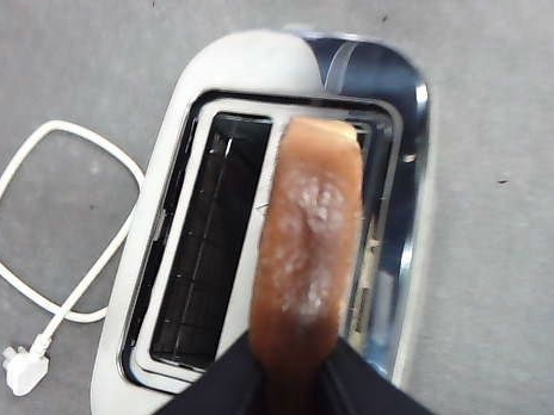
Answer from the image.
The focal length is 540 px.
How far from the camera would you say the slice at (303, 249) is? The depth is 9.4 centimeters.
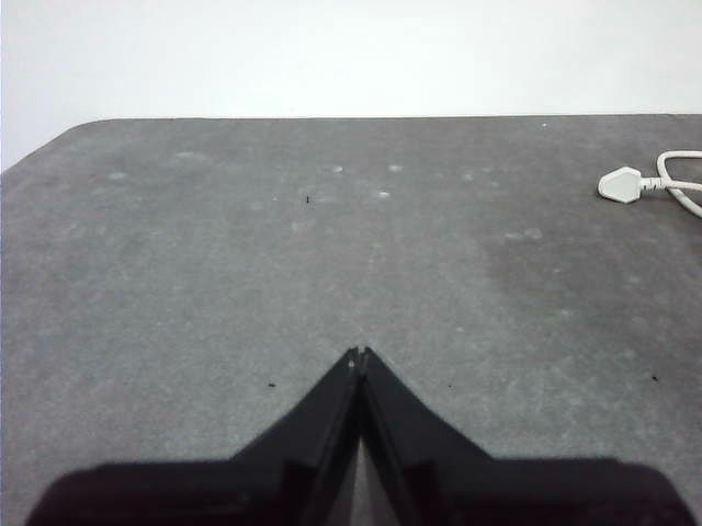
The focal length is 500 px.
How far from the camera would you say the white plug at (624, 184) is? The depth is 47.9 centimeters.
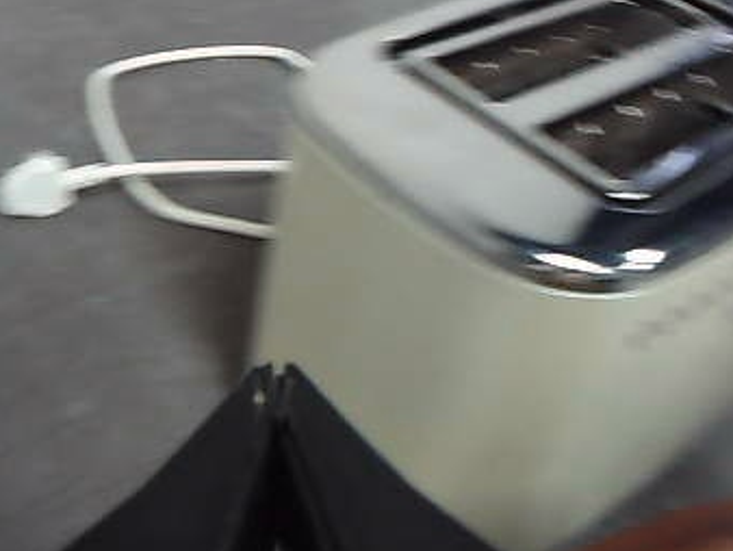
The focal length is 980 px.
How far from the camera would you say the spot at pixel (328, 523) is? The depth is 9.1 centimeters.
